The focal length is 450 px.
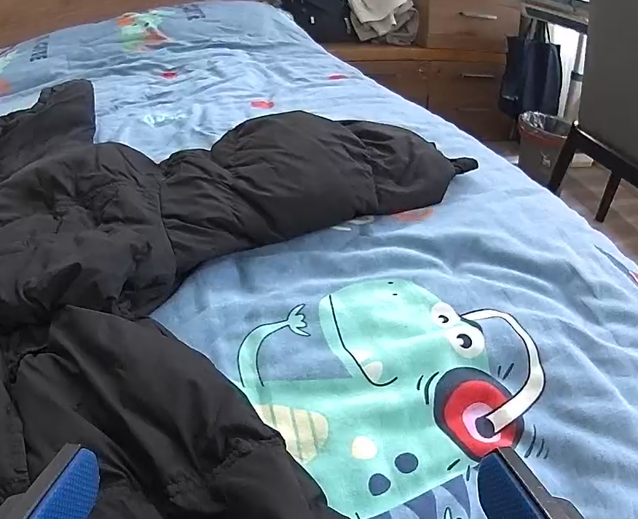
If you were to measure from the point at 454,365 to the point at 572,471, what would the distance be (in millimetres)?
109

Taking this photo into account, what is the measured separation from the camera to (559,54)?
1.401 meters

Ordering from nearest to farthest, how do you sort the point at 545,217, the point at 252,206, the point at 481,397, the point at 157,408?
1. the point at 157,408
2. the point at 481,397
3. the point at 252,206
4. the point at 545,217

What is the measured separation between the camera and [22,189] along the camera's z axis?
16.48 inches

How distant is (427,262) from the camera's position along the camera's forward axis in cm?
37.6

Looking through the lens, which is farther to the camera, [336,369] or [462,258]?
[462,258]

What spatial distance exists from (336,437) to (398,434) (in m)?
0.038

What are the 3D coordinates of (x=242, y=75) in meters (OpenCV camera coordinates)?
(-0.148, -0.376, 0.850)

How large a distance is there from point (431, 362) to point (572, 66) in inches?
68.73

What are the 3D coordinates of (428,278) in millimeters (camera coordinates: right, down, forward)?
(89, 14, 360)

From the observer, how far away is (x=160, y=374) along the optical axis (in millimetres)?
217

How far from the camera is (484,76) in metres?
1.637

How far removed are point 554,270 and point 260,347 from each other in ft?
0.868

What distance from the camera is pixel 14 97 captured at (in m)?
0.981

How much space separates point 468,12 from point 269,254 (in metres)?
1.573

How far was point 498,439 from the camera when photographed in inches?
9.91

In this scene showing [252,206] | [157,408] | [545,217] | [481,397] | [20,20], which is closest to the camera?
[157,408]

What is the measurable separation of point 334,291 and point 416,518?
7.17 inches

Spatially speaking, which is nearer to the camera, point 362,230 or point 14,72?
point 362,230

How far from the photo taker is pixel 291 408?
0.861 ft

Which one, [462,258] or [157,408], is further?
[462,258]

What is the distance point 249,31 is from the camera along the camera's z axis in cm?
119.2

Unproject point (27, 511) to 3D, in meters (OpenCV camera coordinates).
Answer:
(-0.058, 0.049, 0.065)
